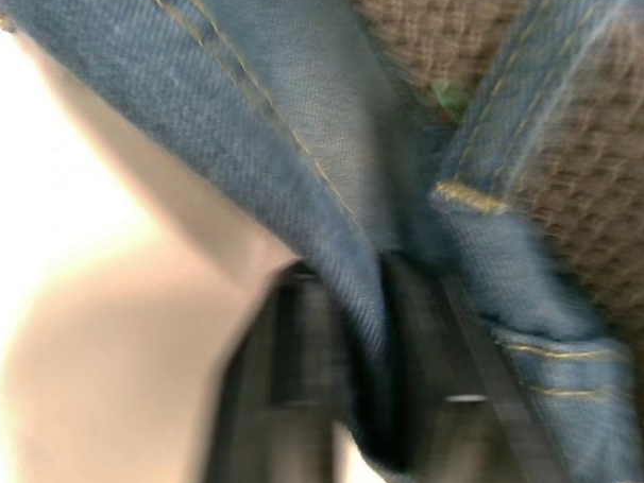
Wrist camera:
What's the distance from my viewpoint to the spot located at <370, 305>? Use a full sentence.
The camera is separated from the spot located at <370, 305> by 7.3 cm.

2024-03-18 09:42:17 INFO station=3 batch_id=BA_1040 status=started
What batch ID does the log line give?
BA_1040

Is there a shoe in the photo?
No, there isn't one.

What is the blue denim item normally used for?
It is normally worn as clothing.

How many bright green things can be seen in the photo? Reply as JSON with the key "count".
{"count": 1}

